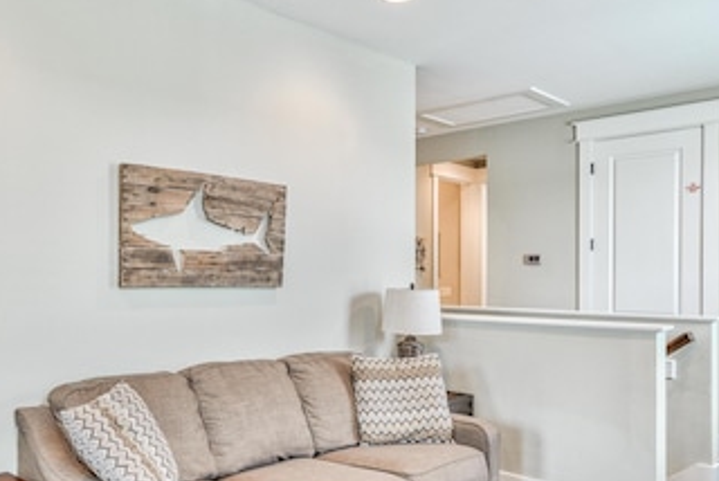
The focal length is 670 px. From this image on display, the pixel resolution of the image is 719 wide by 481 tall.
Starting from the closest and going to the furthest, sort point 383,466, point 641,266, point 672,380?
point 383,466 < point 672,380 < point 641,266

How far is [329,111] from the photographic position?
3.88 meters

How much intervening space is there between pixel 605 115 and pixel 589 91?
1.60 feet

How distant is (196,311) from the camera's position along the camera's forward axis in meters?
3.06

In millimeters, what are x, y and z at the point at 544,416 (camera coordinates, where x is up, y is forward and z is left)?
(-972, 3840, -982)

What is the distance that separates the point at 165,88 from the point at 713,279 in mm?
4198

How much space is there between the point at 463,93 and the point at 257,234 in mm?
2483

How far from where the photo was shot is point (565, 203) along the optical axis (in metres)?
5.90

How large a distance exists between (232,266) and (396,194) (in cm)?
150

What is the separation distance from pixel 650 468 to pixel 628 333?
0.66 m

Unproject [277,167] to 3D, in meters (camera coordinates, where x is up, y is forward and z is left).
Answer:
(0.38, 3.54, 0.45)

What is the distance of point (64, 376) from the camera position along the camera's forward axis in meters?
2.48

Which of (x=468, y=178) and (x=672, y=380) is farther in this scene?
(x=468, y=178)

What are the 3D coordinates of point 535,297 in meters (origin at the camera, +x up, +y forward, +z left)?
(-0.50, 6.03, -1.45)

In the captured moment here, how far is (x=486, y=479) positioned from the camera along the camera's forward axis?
3176 mm

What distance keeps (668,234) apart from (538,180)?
1.07 metres

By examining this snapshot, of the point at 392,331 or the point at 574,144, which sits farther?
the point at 574,144

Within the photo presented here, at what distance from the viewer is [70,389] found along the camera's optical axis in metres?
2.37

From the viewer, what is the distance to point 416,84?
4931 mm

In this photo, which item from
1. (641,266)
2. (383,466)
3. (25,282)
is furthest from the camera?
(641,266)

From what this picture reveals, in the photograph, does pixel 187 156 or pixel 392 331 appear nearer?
pixel 187 156

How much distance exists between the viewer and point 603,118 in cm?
573

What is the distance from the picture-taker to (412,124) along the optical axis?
4.53m
